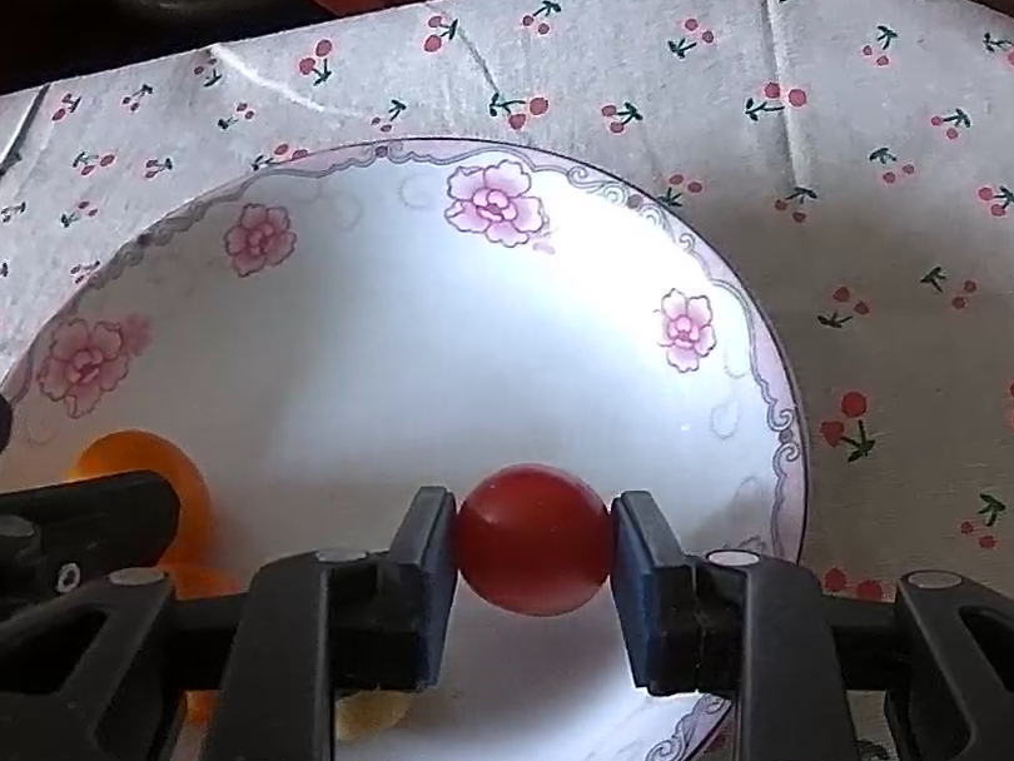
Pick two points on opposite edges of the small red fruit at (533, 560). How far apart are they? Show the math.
Physical size ~ 2.3 cm
Endpoints: (533, 464), (533, 616)
Size in the image = 616 - 464 = 152 px
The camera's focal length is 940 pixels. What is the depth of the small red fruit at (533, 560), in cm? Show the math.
Depth = focal length * physical size / size in the image = 940 * 2.3 / 152 = 14.2 cm
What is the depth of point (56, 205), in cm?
29.7
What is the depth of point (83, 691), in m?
0.064
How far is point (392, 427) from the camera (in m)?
0.215
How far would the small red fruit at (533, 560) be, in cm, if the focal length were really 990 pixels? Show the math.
Depth = focal length * physical size / size in the image = 990 * 2.3 / 152 = 15.0 cm
